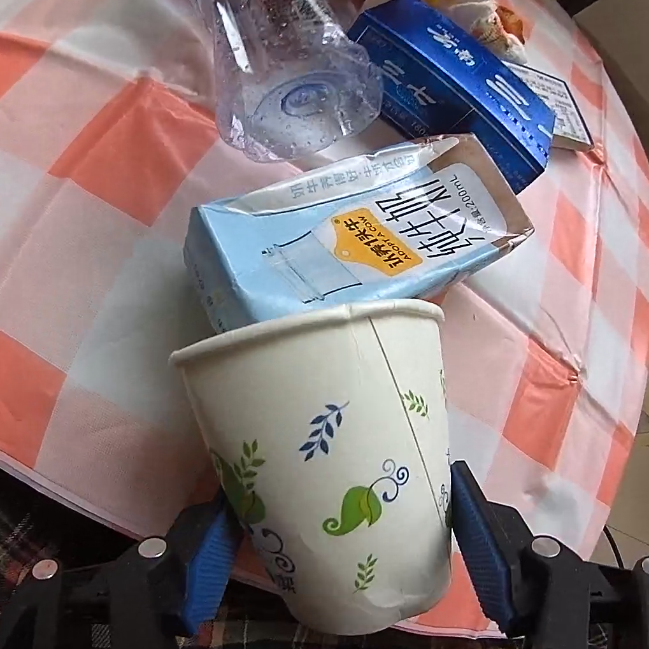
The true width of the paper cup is 2 inches.
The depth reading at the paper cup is 3 inches.
